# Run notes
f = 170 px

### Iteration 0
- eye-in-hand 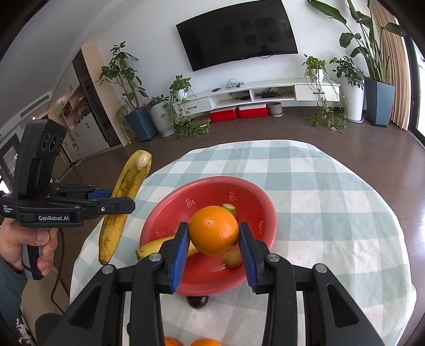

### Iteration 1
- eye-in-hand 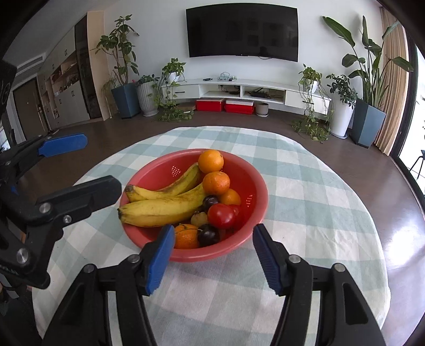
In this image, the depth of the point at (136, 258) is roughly 7.0 cm.
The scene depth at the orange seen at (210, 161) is 24.2 cm.
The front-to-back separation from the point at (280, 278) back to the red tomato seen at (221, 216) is 11.3 cm.
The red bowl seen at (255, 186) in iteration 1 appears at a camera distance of 21.1 cm.
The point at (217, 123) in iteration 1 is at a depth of 173.3 cm.
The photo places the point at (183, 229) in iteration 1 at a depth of 18.7 cm.
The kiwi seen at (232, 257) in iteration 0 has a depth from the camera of 19.0 cm.
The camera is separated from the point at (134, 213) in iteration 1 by 15.6 cm.
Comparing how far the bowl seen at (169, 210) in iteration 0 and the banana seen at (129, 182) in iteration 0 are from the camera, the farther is the bowl.
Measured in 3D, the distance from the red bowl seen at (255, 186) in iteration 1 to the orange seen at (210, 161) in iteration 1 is 7.6 cm.
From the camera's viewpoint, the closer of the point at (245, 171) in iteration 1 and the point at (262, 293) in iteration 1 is the point at (262, 293) in iteration 1.
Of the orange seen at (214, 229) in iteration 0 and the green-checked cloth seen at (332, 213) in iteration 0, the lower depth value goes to the orange.
